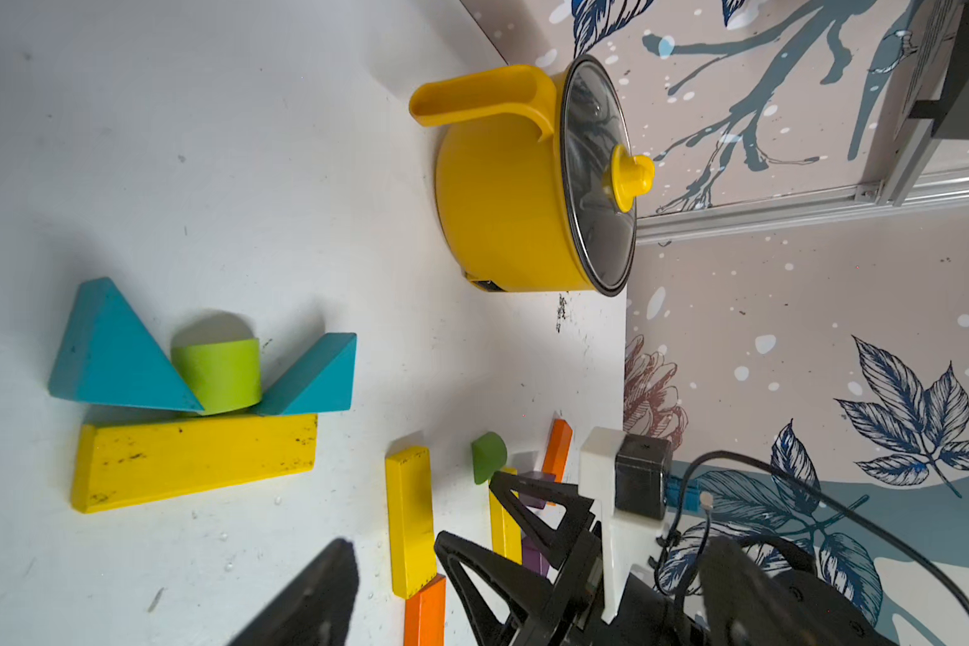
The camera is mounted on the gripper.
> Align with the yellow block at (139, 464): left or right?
left
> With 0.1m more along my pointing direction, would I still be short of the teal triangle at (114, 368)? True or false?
false
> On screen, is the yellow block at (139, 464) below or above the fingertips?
above
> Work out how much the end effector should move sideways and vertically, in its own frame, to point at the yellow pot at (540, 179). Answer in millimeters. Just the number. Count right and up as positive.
[8, 39]
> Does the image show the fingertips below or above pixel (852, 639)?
above
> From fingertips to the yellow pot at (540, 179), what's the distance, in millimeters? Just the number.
230
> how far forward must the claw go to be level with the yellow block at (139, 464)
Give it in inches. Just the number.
2.4
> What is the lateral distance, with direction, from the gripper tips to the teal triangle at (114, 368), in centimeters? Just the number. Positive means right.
-14.8
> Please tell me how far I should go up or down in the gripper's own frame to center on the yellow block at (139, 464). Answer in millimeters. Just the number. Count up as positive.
-35
